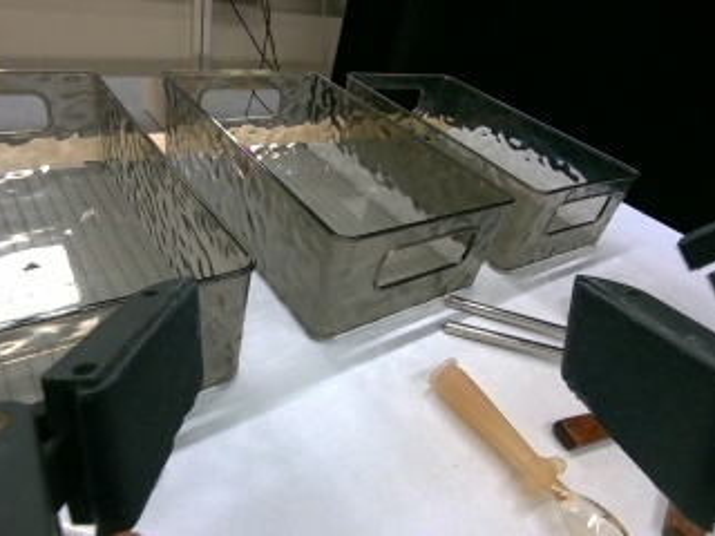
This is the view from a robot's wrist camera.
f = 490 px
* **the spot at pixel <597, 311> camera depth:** 8.8 cm.
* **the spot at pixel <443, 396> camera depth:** 27.2 cm.
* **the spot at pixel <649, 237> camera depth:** 51.6 cm.
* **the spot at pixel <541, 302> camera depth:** 37.7 cm.
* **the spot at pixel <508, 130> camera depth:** 53.6 cm.
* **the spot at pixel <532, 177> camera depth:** 52.0 cm.
